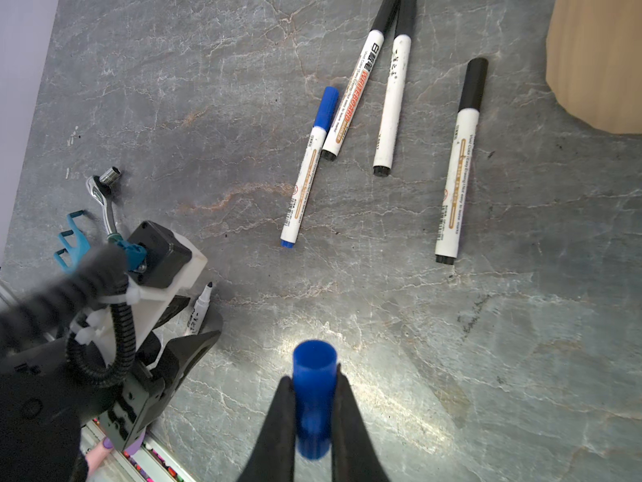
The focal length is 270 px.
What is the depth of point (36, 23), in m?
0.499
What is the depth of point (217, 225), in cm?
29.6
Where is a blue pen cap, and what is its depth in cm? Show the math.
Position in the image: (313, 353)
Edges: (313, 459), (315, 340)
Apparent size = sqrt((315 - 313)^2 + (459 - 340)^2) = 119 px
Actual size: about 3.7 cm
Depth = focal length * actual size / apparent size = 270 * 3.7 / 119 = 8.4 cm
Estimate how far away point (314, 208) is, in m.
0.248
